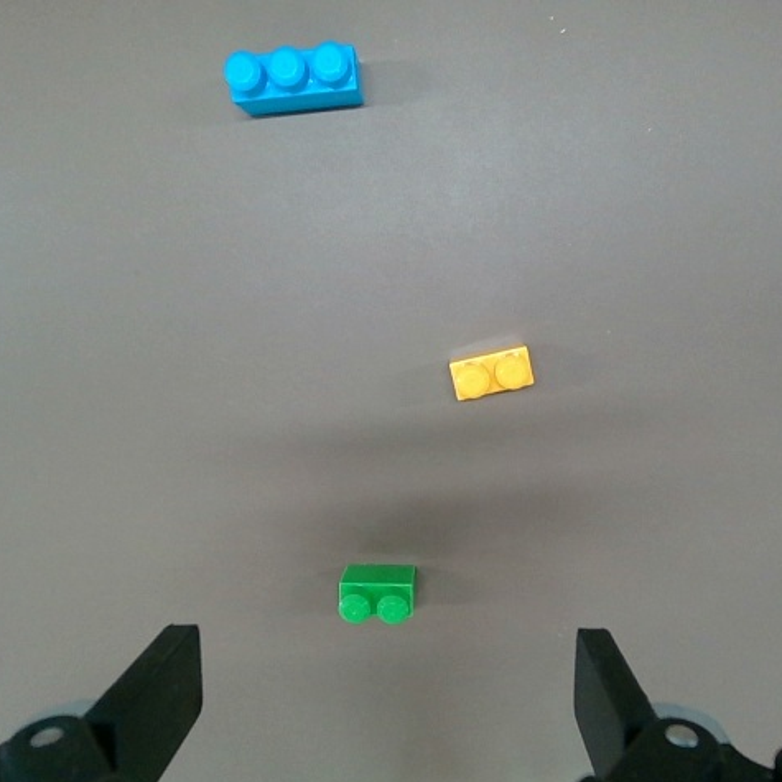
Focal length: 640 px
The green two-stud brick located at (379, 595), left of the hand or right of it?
Left
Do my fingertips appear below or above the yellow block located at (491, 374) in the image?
Below
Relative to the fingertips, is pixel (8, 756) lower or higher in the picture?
Lower
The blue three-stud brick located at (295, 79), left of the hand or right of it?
Left
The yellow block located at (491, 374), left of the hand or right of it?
Right
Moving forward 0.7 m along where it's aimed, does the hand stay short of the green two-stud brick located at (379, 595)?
Nope
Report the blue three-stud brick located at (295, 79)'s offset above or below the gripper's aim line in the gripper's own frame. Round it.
0.27 m up
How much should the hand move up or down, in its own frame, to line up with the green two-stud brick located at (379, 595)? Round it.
0.13 m down
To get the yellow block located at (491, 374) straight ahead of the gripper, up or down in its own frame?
Up
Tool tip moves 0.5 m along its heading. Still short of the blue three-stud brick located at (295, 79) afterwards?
Nope
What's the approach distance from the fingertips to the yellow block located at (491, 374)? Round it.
~0.34 m
